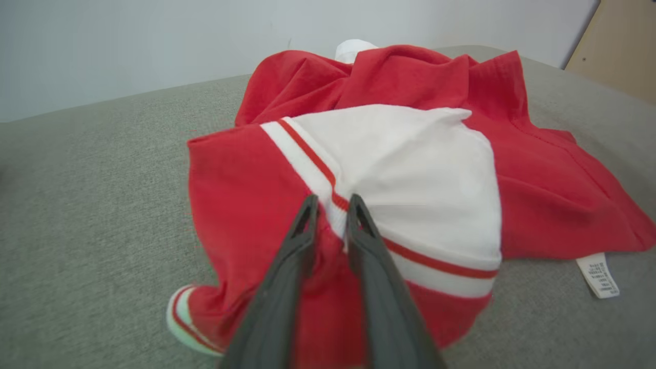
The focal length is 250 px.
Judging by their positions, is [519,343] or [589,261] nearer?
[519,343]

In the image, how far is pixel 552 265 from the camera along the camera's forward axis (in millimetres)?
147

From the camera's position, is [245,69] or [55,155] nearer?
[55,155]

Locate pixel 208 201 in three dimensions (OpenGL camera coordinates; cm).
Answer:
(-5.3, -1.1, -11.4)

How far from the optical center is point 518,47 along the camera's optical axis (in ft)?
2.680

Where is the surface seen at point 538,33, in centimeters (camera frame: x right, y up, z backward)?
(73.7, 49.6, -81.2)

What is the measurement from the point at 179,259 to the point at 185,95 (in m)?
0.224

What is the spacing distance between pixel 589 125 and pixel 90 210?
18.00 inches

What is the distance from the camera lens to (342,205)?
102 mm

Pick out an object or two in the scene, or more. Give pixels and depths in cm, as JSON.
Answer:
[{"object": "white tag", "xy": [597, 274], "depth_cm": 14.4}]

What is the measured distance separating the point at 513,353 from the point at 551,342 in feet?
0.083

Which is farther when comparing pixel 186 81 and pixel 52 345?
pixel 186 81

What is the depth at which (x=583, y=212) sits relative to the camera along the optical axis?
138 mm

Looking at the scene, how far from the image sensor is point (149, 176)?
0.172 metres

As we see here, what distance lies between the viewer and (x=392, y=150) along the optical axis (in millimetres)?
120

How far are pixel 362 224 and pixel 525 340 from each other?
0.116 meters

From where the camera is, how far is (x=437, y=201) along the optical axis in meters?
0.106

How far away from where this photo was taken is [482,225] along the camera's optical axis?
0.332 feet
